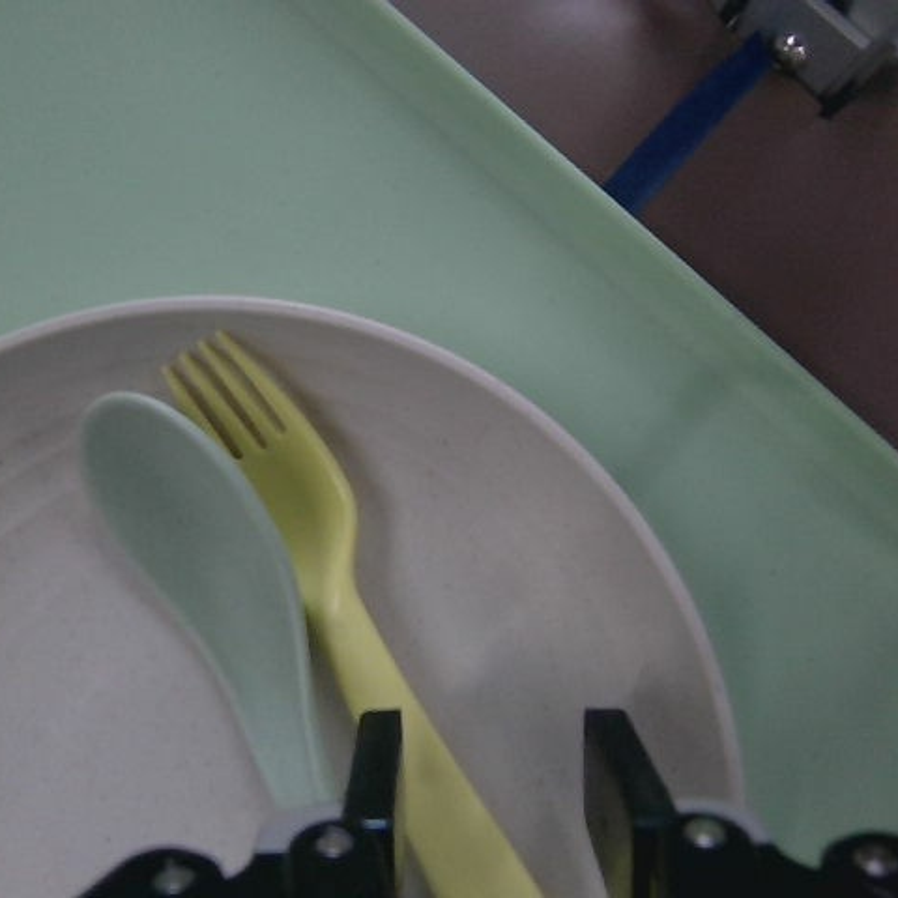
**Question:** Relative to the gripper, how far over to the left or right is the fork at column 219, row 384?
**Answer:** left 2.2 in

**Question:** Relative to the gripper, how far over to the left or right is the plate at column 32, row 728?
**Answer:** left 3.8 in

**Question:** Relative to the gripper, how far over to the left or right is the spoon at column 186, row 513?
**Answer:** left 2.4 in

**Question:** Would moving the gripper 2 in in its pointing direction leave it still before the plate at column 32, row 728? (yes/no)
**Answer:** no

**Question:** How far ahead along the tool axis is the fork at column 219, row 384 from the TCP?
**Answer:** approximately 1.1 in

